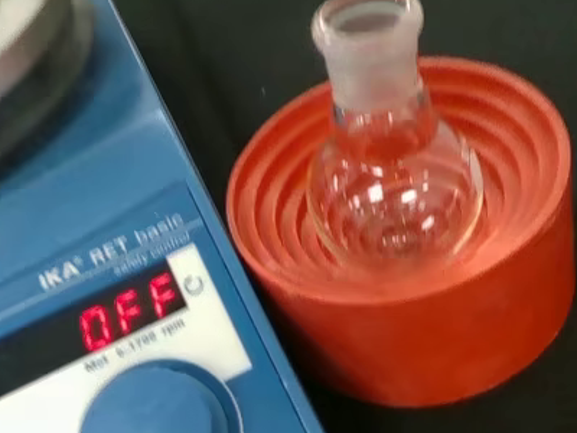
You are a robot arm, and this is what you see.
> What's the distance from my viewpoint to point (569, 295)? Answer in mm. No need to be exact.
About 250 mm
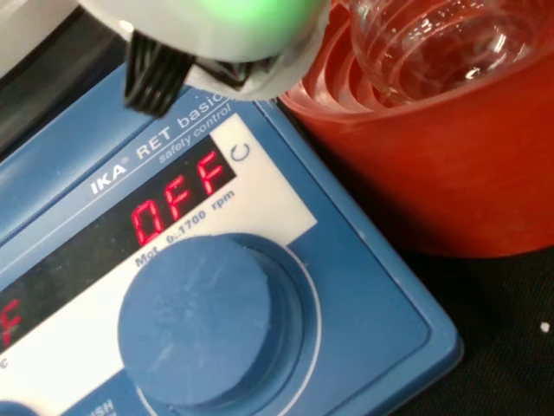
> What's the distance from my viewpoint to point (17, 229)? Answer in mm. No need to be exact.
About 142 mm
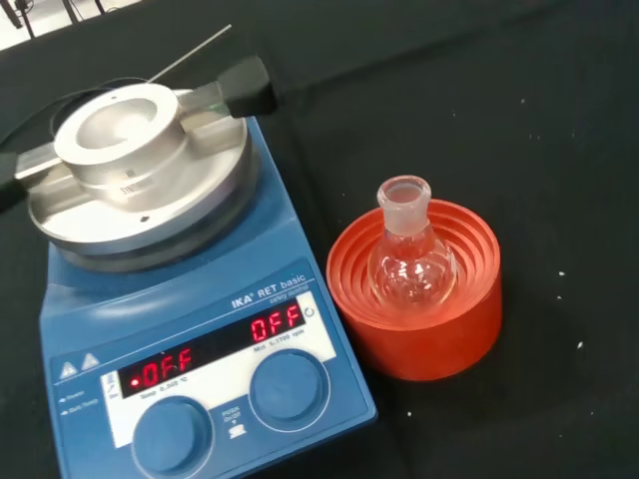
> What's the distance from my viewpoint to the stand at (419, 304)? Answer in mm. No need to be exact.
About 331 mm
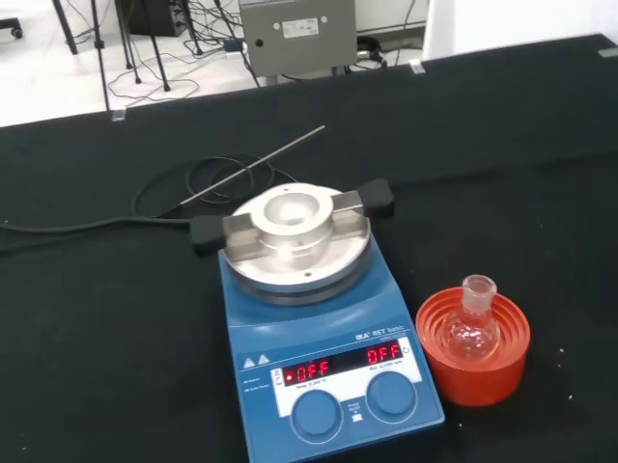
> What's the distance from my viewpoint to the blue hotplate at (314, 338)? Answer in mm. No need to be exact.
About 507 mm
